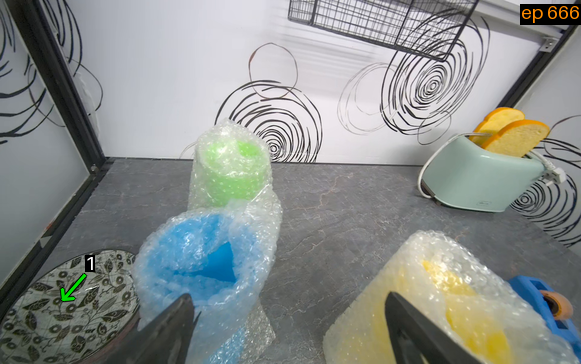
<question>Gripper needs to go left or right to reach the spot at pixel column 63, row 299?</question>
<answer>Easy: left.</answer>
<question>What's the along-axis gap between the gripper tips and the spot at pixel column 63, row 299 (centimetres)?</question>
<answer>Close to 8.6 centimeters.</answer>
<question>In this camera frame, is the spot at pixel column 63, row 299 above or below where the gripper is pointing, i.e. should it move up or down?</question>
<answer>Camera frame says down.</answer>
